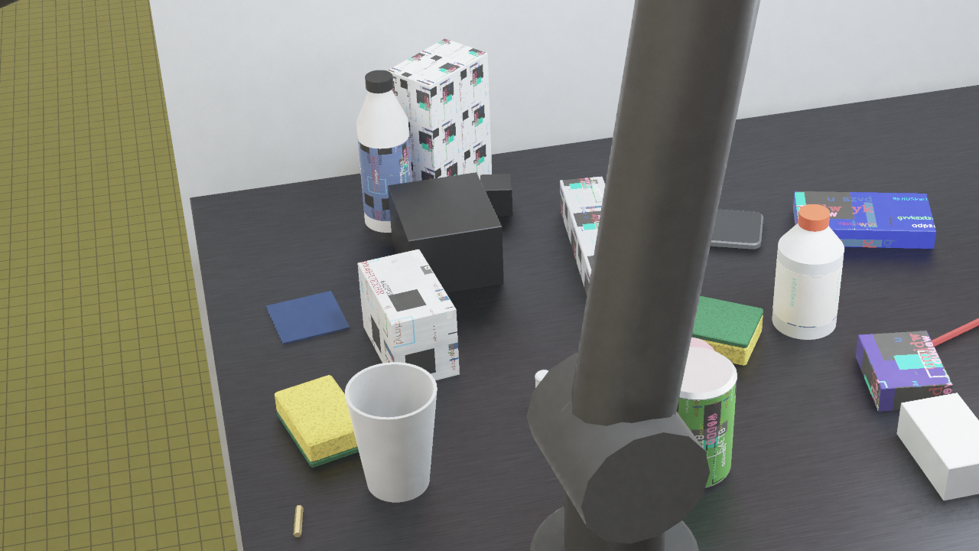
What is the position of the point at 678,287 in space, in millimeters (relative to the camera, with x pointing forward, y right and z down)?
(1166, 135, 8)

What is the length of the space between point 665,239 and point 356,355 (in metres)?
0.57

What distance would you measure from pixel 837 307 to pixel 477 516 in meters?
0.45

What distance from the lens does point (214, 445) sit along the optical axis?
2988 mm

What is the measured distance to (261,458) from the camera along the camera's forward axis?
1510mm

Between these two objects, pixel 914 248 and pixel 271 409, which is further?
pixel 914 248

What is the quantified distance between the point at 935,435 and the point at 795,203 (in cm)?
43.4

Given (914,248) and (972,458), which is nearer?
(972,458)

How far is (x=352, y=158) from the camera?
6.551ft

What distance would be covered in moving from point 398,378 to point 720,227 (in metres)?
0.50

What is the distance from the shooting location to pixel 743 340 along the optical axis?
1592 mm

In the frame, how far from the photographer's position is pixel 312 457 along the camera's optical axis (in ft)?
4.89

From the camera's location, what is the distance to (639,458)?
1.22 m

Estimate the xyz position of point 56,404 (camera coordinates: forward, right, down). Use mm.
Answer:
(3104, -824, 246)

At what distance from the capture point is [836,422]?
152.8 cm

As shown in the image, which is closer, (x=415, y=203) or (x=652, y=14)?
(x=652, y=14)

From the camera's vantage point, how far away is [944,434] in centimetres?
145.1
